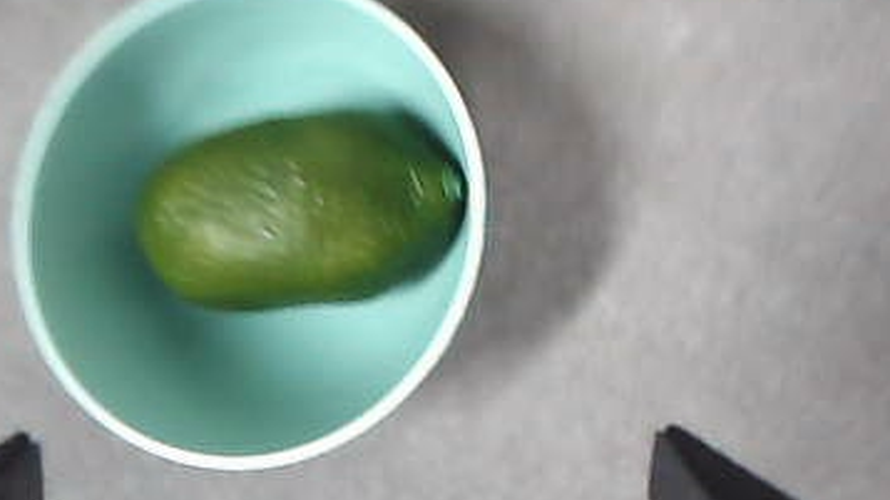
The lateral move that lines the hand up with the teal bowl near (242,46) is 2.8 cm left.
Moving straight along its axis, the tool tip reaches the level of the teal bowl near (242,46) after 19.2 cm.
